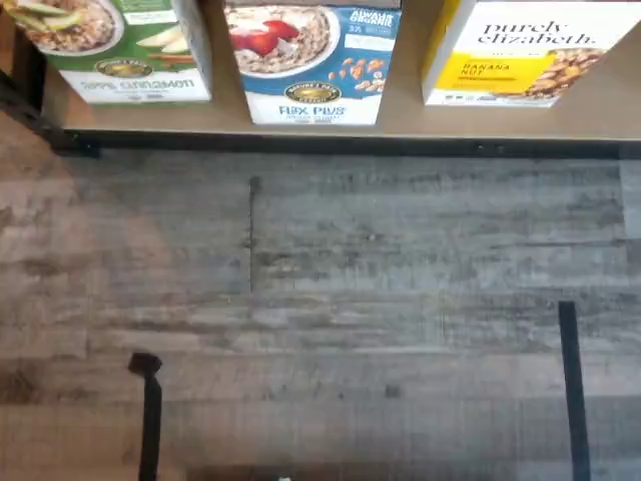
* **distance from camera to the point at (495,339):** 673 mm.
* **distance from the point at (342,396) to the point at (495,339):** 181 mm.
* **spatial distance the point at (248,192) to the point at (251,227):** 41 mm.
* **the point at (72,455)–the point at (113,322) distance:** 148 mm.
